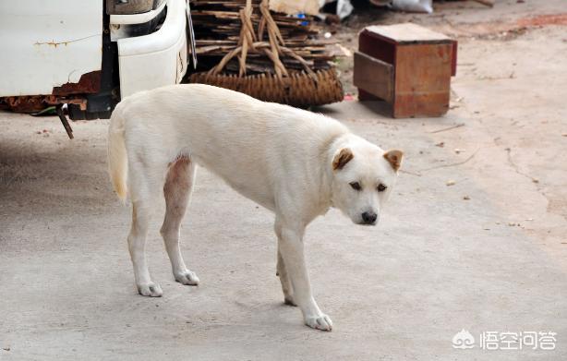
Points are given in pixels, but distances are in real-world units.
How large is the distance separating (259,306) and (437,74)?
4.06 metres

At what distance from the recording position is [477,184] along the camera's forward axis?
6215mm

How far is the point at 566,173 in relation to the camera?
6398 millimetres

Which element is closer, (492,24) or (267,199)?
(267,199)

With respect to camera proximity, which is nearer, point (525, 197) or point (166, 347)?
point (166, 347)

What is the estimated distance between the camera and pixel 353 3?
12.5 metres

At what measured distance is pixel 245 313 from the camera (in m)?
4.25

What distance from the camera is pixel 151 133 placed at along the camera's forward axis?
4.20 metres

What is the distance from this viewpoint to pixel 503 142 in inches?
280

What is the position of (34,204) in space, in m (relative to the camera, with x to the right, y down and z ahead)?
(-1.57, 0.15, 5.64)

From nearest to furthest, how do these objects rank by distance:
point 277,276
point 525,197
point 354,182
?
point 354,182
point 277,276
point 525,197

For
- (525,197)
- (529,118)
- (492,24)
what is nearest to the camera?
(525,197)

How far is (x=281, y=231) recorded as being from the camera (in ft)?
13.3

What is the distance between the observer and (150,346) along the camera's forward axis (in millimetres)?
3871

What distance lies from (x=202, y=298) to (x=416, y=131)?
11.6 ft

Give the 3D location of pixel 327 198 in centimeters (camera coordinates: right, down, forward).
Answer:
(20, 8, 401)

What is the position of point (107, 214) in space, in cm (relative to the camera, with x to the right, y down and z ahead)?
(-109, 21, 555)

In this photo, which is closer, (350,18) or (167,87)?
(167,87)

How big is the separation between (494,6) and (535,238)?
8.00 meters

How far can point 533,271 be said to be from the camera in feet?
15.6

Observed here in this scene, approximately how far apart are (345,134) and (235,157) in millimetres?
528

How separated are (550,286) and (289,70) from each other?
3.90 meters

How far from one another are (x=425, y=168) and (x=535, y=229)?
1292mm
